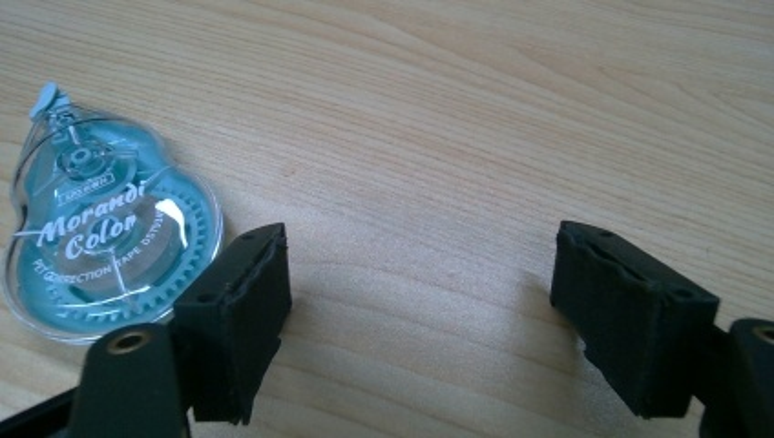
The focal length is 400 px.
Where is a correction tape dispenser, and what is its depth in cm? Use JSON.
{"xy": [114, 245], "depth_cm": 9.7}
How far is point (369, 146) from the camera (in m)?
0.133
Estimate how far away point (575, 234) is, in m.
0.084
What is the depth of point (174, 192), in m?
0.110
